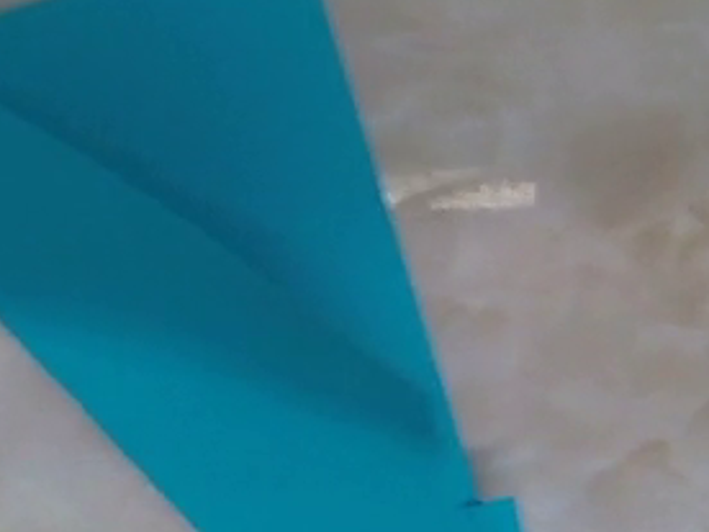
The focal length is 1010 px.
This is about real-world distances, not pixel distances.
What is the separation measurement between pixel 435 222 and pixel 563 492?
5.5 cm

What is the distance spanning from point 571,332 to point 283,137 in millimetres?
63

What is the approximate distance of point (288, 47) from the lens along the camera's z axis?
0.528ft

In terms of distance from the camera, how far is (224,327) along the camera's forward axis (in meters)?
0.162

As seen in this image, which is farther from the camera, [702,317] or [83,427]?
[702,317]

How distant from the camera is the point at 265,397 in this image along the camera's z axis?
0.166 metres

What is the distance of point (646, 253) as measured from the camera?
18.5 cm

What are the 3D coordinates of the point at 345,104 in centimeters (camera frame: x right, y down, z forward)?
(-0.2, -2.7, 16.5)

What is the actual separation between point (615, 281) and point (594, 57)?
0.040 meters

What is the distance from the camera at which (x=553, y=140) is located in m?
0.177

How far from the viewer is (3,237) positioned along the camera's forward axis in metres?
0.150

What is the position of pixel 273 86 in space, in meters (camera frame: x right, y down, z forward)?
(-0.013, -0.029, 0.161)

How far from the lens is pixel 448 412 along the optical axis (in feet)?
0.577

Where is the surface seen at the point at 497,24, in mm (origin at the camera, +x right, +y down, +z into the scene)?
(24, -41, 172)

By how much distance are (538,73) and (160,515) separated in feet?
0.319

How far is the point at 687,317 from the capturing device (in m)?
0.189

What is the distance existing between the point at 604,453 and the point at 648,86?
0.067 meters

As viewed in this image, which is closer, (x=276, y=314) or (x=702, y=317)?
(x=276, y=314)

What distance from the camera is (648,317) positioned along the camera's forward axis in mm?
187
